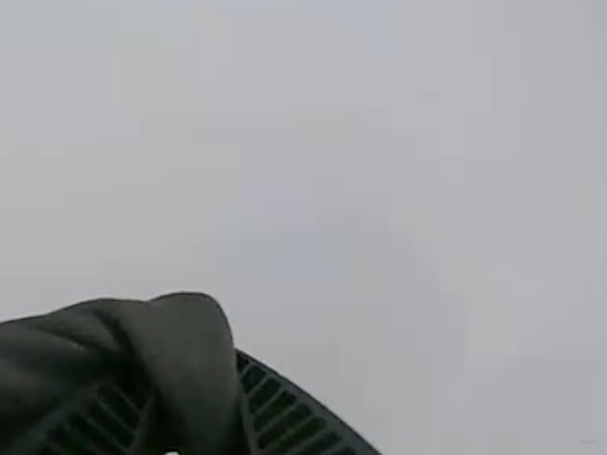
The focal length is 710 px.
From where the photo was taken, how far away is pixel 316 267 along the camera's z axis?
0.304 meters

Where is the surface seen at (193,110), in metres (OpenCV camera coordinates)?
(-0.046, -0.048, 0.291)

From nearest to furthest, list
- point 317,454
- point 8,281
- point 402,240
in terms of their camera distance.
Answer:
point 317,454, point 8,281, point 402,240

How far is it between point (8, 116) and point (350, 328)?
0.550 ft

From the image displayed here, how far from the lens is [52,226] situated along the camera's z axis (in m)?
0.283

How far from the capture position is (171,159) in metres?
0.290

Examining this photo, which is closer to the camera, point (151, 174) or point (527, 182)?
point (151, 174)

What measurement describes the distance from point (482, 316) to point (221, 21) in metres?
0.170

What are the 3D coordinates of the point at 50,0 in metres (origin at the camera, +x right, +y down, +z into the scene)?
(-0.101, -0.091, 0.278)

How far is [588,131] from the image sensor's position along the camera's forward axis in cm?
32.3

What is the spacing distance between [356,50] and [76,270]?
0.149 m

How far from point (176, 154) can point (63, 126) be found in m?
0.047

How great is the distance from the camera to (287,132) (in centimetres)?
29.8

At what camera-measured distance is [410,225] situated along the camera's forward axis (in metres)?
0.311

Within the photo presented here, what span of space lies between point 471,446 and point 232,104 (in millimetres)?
185

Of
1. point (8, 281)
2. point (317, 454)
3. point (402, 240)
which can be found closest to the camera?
point (317, 454)

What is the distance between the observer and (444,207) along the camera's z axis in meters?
0.313

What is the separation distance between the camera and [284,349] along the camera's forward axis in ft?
0.995

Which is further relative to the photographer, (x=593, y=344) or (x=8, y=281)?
(x=593, y=344)

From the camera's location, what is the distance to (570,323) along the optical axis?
0.328m

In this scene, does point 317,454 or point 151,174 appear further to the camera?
point 151,174

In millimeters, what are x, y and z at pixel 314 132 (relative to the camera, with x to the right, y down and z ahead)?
(5, -40, 300)

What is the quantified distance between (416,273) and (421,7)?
0.114 m
